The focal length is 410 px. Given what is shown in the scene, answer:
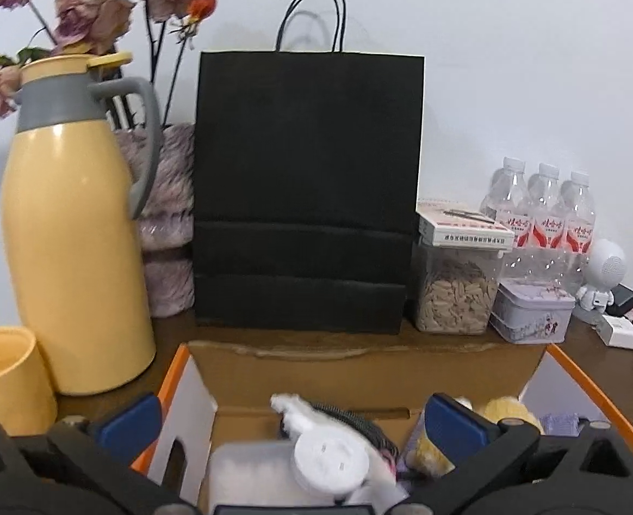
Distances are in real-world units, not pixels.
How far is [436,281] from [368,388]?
19.0cm

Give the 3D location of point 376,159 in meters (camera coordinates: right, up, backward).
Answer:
(0.066, 0.107, -0.431)

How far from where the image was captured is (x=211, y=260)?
46.8 cm

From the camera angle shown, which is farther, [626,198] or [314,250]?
[626,198]

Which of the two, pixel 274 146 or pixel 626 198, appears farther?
pixel 626 198

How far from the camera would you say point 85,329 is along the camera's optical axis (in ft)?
1.03

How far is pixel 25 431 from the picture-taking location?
245mm

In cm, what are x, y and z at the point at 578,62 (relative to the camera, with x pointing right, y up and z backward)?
(41.7, 32.1, -48.8)

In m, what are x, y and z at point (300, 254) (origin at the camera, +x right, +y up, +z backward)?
(-0.018, 0.003, -0.465)

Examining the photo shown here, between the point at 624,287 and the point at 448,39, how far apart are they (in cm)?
51.0

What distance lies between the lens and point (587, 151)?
0.53 m

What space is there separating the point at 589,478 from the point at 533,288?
0.50 m

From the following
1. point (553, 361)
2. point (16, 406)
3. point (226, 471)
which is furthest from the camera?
point (553, 361)

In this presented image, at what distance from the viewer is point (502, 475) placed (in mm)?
69

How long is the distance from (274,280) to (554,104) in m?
0.50

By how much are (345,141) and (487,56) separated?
0.28 metres

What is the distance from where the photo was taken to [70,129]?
287mm

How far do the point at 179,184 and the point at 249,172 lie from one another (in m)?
0.09

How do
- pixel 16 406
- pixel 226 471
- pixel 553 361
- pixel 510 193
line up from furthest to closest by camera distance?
pixel 510 193 → pixel 553 361 → pixel 16 406 → pixel 226 471

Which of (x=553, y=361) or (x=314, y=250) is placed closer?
(x=553, y=361)

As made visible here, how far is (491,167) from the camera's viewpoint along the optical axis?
21.50 inches

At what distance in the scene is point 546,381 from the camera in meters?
0.32

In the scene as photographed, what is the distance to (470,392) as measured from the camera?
0.34 meters
